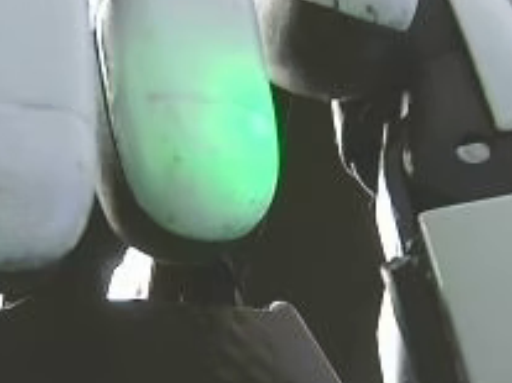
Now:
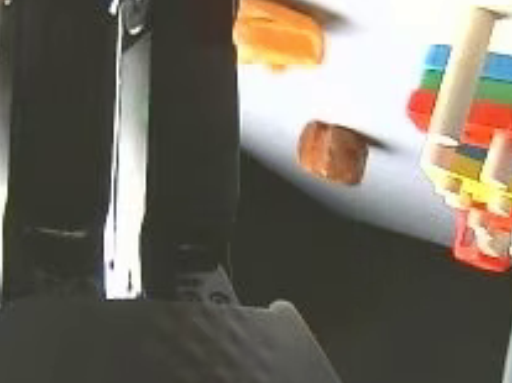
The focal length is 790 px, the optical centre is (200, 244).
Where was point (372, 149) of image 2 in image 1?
out of view
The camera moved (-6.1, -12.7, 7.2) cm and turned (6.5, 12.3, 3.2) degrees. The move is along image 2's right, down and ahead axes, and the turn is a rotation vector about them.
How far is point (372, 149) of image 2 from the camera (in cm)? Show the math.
In image 1: out of view, so can't triangulate
Depth ≈ 47.1 cm
